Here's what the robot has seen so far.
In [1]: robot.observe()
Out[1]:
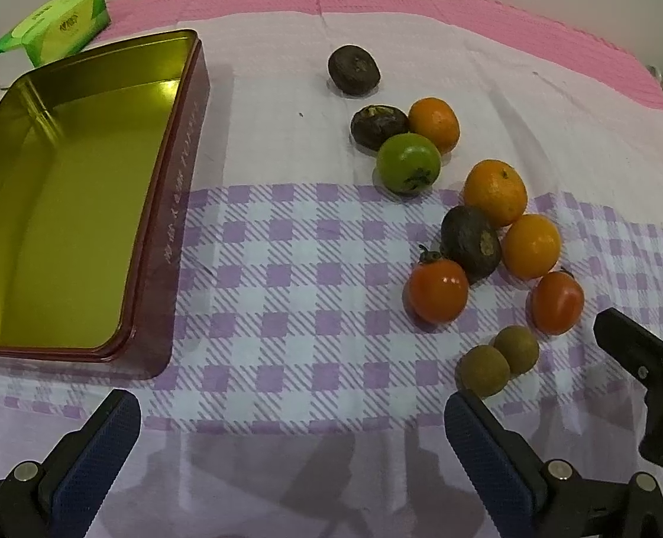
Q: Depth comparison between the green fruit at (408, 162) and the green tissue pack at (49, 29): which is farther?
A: the green tissue pack
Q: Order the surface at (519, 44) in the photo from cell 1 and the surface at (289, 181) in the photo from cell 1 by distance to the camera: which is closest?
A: the surface at (289, 181) in the photo from cell 1
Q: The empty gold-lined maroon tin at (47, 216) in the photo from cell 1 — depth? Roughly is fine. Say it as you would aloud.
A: nineteen centimetres
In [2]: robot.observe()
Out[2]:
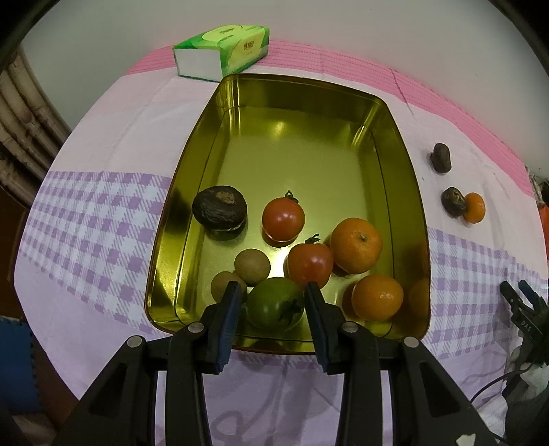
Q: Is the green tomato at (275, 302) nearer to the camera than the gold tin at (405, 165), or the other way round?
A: the green tomato
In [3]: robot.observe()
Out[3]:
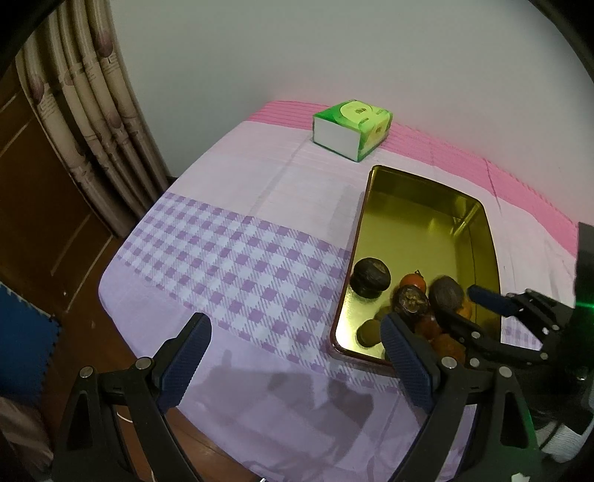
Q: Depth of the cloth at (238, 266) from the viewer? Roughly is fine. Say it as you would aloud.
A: twenty-five centimetres
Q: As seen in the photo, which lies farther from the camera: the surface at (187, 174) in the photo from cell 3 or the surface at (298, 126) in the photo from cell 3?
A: the surface at (298, 126) in the photo from cell 3
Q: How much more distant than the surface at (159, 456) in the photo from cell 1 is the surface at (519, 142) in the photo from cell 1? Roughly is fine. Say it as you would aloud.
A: ten centimetres
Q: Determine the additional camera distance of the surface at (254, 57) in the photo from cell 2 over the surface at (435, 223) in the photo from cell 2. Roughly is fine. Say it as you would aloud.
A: seven centimetres
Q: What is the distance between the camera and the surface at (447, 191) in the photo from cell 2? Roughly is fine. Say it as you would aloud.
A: eighteen centimetres
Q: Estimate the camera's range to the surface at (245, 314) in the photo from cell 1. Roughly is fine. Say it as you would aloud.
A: seventeen centimetres
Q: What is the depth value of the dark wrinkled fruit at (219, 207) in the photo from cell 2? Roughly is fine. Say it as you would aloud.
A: fourteen centimetres
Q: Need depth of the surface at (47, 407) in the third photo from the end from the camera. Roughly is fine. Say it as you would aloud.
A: fourteen centimetres
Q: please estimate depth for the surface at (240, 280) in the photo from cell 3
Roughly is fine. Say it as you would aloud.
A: twenty-four centimetres
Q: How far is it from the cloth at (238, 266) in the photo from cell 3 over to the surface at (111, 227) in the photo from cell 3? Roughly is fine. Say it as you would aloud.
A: ninety-six centimetres
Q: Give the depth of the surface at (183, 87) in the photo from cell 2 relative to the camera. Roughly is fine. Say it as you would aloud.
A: twenty-three centimetres
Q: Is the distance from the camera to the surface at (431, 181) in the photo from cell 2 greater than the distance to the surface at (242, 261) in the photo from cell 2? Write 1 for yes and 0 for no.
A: 1
